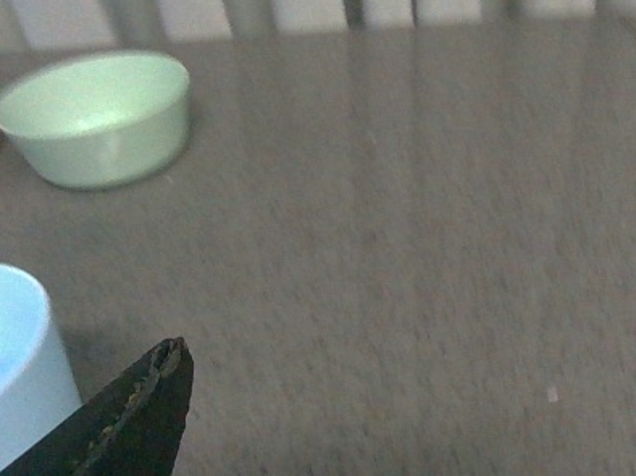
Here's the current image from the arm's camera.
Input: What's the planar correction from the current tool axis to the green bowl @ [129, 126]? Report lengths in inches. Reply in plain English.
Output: To center the green bowl @ [129, 126] on the tool axis, the gripper moves 6.1 in left and 3.0 in down.
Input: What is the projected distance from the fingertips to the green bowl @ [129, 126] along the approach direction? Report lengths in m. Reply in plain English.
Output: In the gripper's forward direction, the gap from the tips to the green bowl @ [129, 126] measures 0.270 m.
